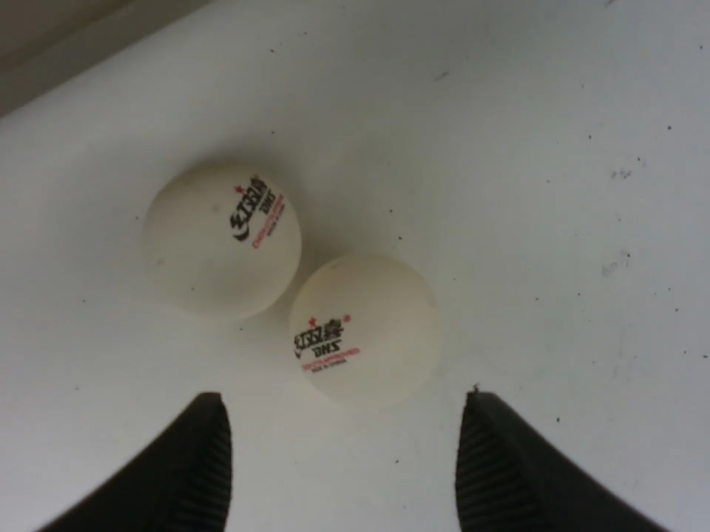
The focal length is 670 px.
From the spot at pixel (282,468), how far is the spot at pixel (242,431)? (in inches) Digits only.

0.6

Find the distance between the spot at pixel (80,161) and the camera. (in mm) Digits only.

188

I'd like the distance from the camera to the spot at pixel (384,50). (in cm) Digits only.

21.2

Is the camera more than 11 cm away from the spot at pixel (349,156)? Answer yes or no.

yes

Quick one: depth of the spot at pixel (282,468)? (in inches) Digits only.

7.3

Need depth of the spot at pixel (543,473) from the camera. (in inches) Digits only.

3.4

